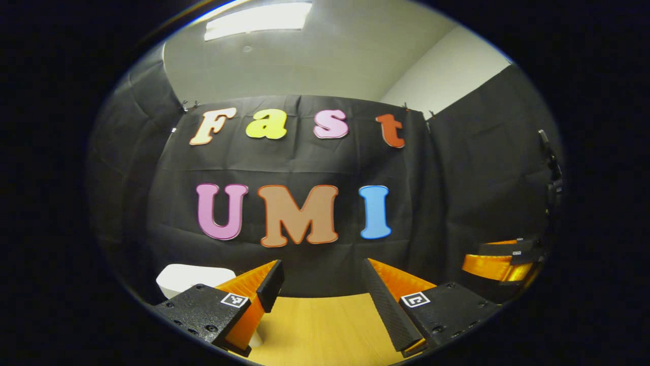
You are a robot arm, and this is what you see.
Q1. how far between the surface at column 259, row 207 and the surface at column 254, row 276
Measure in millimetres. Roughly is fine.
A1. Approximately 575 mm

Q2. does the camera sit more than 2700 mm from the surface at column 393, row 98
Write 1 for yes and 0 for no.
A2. 0

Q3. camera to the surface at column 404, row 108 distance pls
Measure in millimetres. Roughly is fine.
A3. Approximately 803 mm

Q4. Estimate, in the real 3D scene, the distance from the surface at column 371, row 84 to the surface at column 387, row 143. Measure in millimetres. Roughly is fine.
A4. Approximately 1504 mm

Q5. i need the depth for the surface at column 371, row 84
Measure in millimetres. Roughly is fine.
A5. Approximately 1599 mm

